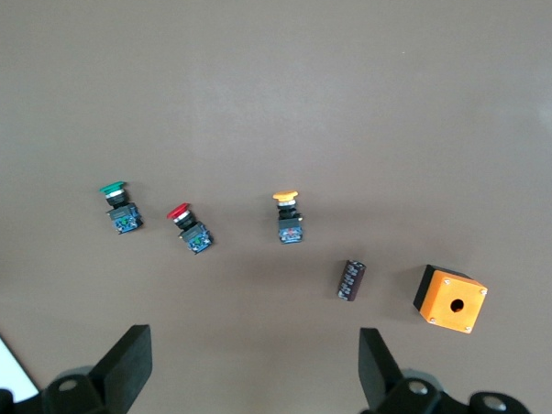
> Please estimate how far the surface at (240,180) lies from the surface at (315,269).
My estimate is 19.3 cm.
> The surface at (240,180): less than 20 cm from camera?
No
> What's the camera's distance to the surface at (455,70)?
It's 54.1 cm away.
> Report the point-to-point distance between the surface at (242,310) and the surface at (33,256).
Roughly 36.4 cm in a straight line.
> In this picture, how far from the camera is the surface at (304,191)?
About 57.4 cm.
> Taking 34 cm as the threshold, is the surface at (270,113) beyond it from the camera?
Yes
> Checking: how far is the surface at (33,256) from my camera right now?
Roughly 59.9 cm.
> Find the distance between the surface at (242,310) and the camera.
Maybe 60.8 cm.
